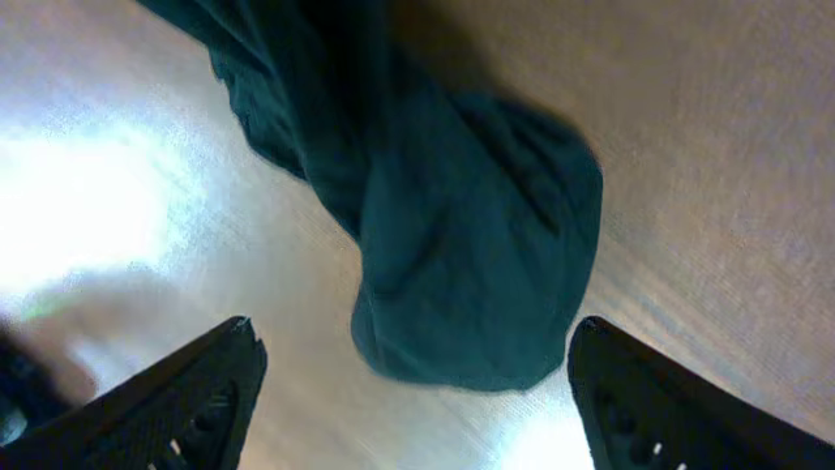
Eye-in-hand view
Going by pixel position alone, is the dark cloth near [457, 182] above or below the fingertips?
Above
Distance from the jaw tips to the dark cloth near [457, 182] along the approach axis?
About 0.151 m
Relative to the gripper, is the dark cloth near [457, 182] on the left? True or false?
False
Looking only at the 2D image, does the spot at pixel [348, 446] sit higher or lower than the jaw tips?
Lower
